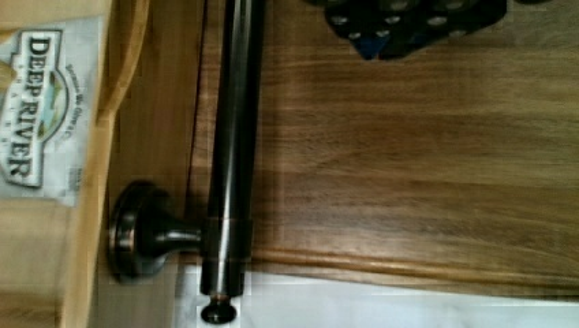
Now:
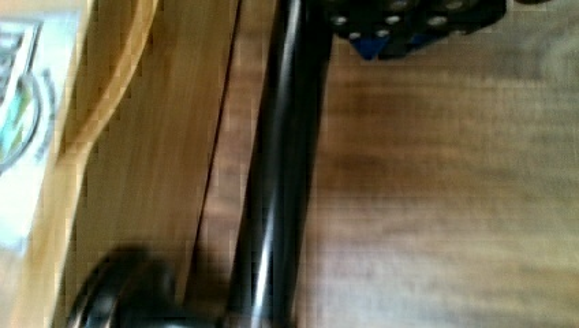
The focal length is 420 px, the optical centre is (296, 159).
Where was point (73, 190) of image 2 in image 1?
[107, 141]
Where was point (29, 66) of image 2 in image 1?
[56, 63]
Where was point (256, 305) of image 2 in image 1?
[225, 210]
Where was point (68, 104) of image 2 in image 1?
[100, 90]
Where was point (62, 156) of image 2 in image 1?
[98, 119]
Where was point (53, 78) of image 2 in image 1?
[75, 71]
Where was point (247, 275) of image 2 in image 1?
[218, 190]
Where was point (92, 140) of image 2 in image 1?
[115, 109]
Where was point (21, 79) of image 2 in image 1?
[52, 74]
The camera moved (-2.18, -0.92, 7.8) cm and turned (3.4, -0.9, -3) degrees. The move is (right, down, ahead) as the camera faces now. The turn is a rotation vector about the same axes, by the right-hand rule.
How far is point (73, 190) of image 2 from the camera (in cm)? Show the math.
In image 1: (107, 141)
Lens distortion: small
With the camera's turn undone = (107, 141) rotated by (-3.4, 0.9, 3) degrees = (116, 156)
Parallax in x = 116 − 73 = 43 px
Pixels from centre = 116 − 296 = -180 px
Depth = (focal length × move right − pixels from centre × move ahead) / parallax = (420 × (-2.18) − (-180) × 7.8) / 43 = (-915.6 − (-1404)) / 43 = 488.4 / 43 = 11.4 cm
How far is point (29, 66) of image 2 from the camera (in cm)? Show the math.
In image 1: (56, 63)
Lens distortion: small
With the camera's turn undone = (56, 63) rotated by (-3.4, 0.9, 3) degrees = (72, 78)
Parallax in x = 72 − 29 = 43 px
Pixels from centre = 72 − 296 = -224 px
Depth = (focal length × move right − pixels from centre × move ahead) / parallax = (420 × (-2.18) − (-224) × 7.8) / 43 = (-915.6 − (-1747.2)) / 43 = 831.6 / 43 = 19.3 cm
